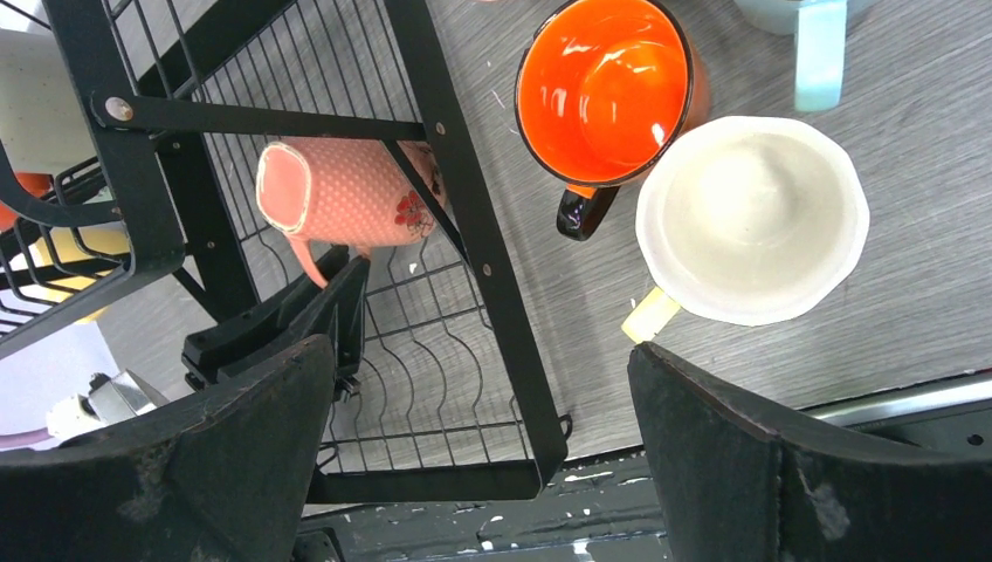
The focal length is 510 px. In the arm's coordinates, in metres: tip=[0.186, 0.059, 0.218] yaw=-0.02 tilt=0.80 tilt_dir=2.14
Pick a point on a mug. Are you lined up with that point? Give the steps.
Mug: pixel (752, 204)
Spot straight below the gripper: (646, 249)
Offset right in the picture: about 0.059 m
Offset up in the picture: about 0.032 m
Picture right, in the arm's axes = (cos(yaw), sin(yaw)) = (cos(-0.02), sin(-0.02)) = (1.000, -0.020)
Picture up, in the arm's axes = (-sin(yaw), cos(yaw)) = (0.020, 1.000)
Move = offset right * picture right + offset up * picture up = 0.059 * (1.000, -0.020) + 0.032 * (0.020, 1.000) = (0.060, 0.031) m
New position = tip + move = (0.186, 0.059) + (0.060, 0.031) = (0.246, 0.090) m
Length of the move = sqrt(0.060^2 + 0.031^2) = 0.068 m
Lined up (within 0.02 m)? 0.068 >= 0.02, so no
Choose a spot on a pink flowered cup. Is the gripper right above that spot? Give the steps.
Pink flowered cup: pixel (336, 196)
Spot straight below the gripper: (646, 249)
Offset right in the picture: about -0.150 m
Offset up in the picture: about 0.036 m
Picture right, in the arm's axes = (cos(yaw), sin(yaw)) = (cos(-0.02), sin(-0.02)) = (1.000, -0.020)
Picture up, in the arm's axes = (-sin(yaw), cos(yaw)) = (0.020, 1.000)
Move = offset right * picture right + offset up * picture up = -0.150 * (1.000, -0.020) + 0.036 * (0.020, 1.000) = (-0.149, 0.039) m
New position = tip + move = (0.186, 0.059) + (-0.149, 0.039) = (0.037, 0.098) m
Length of the move = sqrt((-0.149)^2 + 0.039^2) = 0.154 m
Lined up (within 0.02 m)? 0.154 >= 0.02, so no
